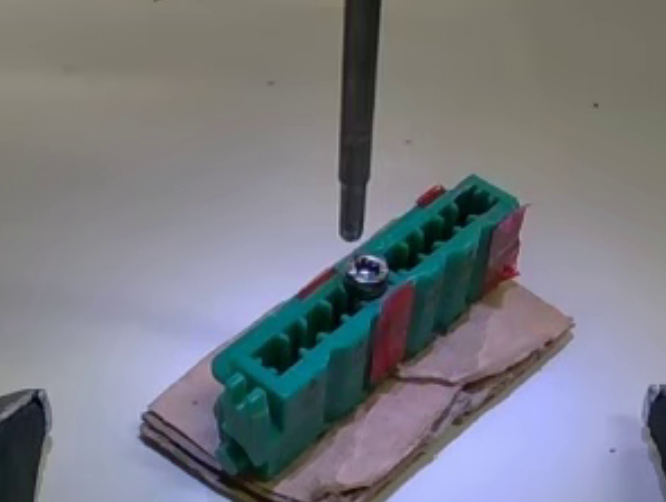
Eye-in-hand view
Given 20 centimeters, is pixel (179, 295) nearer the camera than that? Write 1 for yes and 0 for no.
1
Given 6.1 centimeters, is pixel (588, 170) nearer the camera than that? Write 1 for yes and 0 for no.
0
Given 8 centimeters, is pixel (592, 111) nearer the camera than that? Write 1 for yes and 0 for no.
0
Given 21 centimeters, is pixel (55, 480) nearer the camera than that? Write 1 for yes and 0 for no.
1
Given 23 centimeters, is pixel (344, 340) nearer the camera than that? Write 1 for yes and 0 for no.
1
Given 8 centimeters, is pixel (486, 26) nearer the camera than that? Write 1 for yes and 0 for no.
0
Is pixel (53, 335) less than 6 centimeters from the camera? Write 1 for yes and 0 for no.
0
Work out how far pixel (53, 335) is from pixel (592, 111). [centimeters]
Looks like 9.8 centimeters.
